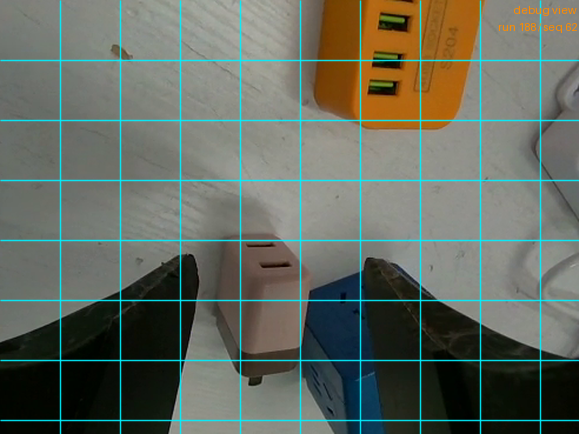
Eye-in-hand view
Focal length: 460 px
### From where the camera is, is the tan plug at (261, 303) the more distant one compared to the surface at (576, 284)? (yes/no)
No.

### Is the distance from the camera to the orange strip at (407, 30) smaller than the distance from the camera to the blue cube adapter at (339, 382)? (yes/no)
Yes.

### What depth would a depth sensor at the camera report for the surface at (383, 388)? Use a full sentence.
Seen from the camera, the surface at (383, 388) lies at a depth of 117 mm.

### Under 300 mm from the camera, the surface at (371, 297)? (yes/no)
Yes.

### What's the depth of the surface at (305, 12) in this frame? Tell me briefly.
The surface at (305, 12) is at a depth of 172 mm.

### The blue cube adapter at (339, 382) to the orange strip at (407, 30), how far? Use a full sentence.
As the crow flies, the blue cube adapter at (339, 382) to the orange strip at (407, 30) is 136 mm.

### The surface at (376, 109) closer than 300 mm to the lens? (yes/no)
Yes.

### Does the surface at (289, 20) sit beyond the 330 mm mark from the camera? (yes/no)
No.

